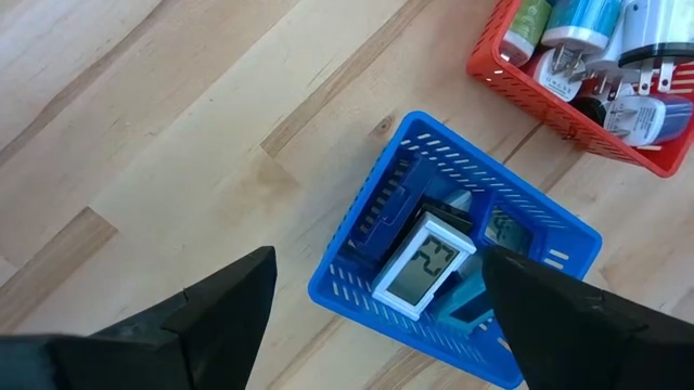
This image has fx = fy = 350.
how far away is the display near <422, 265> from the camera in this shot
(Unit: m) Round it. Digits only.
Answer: 0.22
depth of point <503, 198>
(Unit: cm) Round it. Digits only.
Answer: 22
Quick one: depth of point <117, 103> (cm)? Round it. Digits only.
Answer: 20
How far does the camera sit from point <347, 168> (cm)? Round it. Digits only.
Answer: 24
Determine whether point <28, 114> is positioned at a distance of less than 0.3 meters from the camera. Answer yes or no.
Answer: Yes.
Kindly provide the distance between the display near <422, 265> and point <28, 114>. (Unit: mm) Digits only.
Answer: 241
